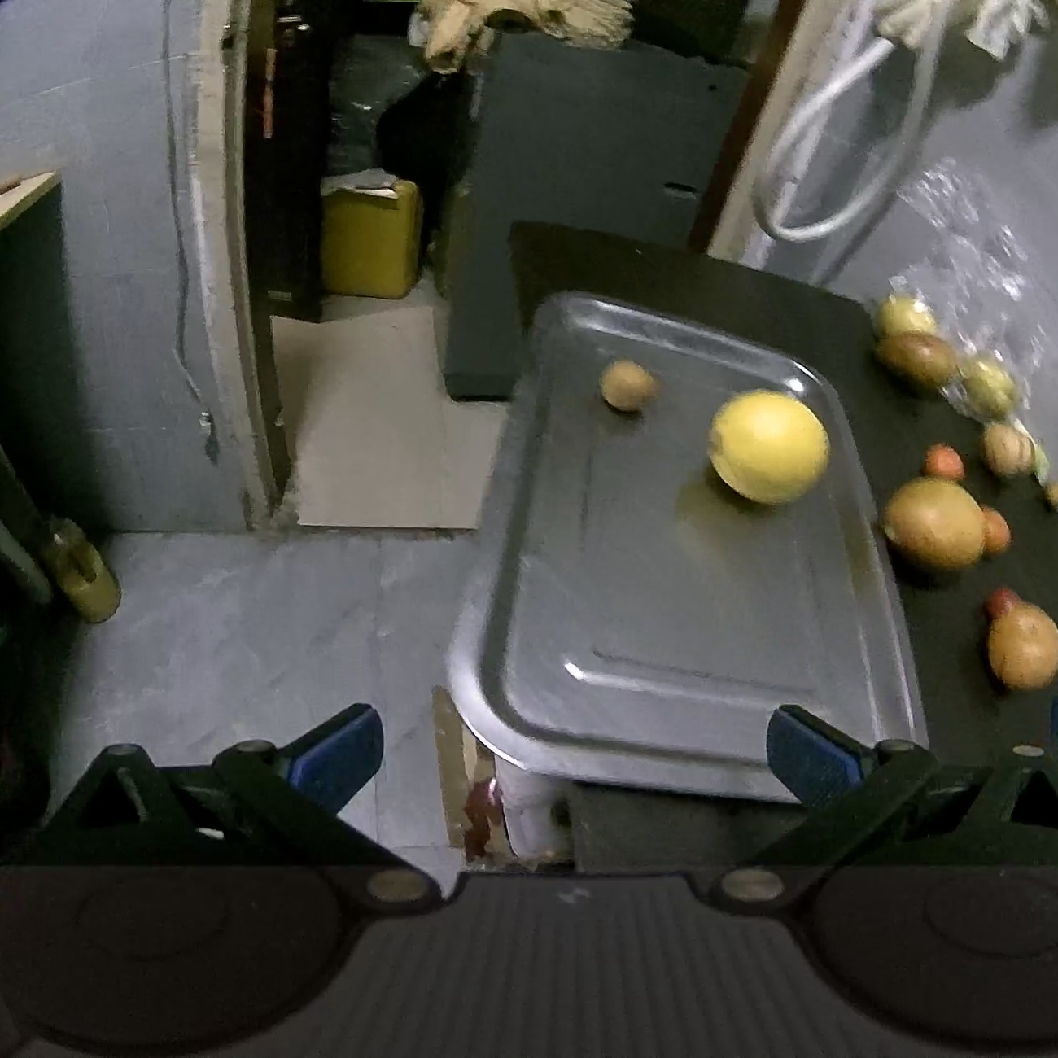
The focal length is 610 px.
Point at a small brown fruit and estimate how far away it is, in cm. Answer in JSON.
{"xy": [627, 385], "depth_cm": 31.3}
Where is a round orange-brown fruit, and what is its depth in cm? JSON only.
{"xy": [1023, 644], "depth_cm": 25.7}
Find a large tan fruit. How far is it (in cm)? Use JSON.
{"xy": [933, 522], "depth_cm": 27.8}
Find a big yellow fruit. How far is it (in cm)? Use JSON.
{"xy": [768, 448], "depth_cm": 27.4}
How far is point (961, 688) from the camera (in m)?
0.272
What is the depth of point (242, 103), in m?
0.508
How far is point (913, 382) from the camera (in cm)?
43.8
